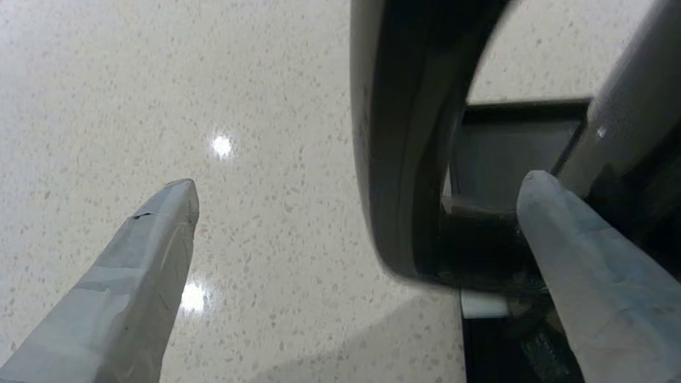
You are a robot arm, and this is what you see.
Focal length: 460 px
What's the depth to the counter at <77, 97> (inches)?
14.8 in.

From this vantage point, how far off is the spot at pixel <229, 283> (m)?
0.273 m.

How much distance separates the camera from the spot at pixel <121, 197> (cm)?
31.8 cm.

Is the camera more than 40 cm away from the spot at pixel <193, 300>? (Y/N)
N.

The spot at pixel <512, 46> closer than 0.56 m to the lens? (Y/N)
Y.

